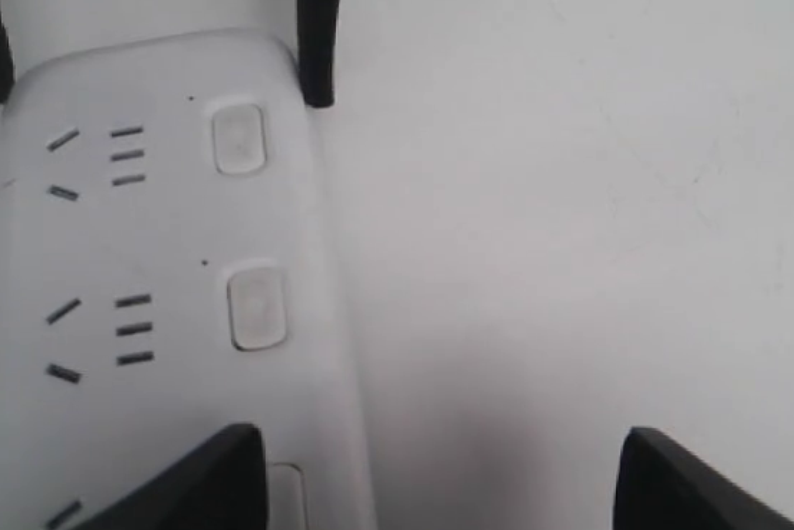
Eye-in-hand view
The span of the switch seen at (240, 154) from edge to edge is 0.011 metres.
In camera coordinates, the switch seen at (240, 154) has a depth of 0.158 metres.
